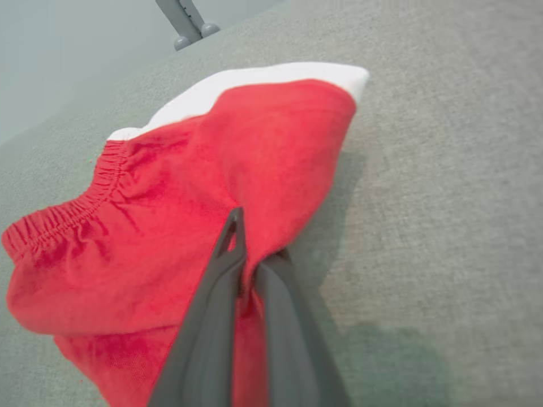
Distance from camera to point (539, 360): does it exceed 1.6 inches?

yes

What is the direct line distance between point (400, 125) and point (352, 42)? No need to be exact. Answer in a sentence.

The Euclidean distance from point (400, 125) to point (352, 42) measures 3 inches.

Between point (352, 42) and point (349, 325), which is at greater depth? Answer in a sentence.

Of point (352, 42) and point (349, 325), the more remote from the camera is point (352, 42).

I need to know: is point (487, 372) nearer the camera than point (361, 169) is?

yes

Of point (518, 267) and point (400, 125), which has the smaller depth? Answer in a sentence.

Of point (518, 267) and point (400, 125), the one in front from the camera's view is point (518, 267).

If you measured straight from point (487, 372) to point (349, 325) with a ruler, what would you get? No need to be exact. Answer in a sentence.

distance from point (487, 372) to point (349, 325) is roughly 2 inches

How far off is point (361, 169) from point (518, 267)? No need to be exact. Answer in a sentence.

The estimated distance from point (361, 169) to point (518, 267) is 3 inches.

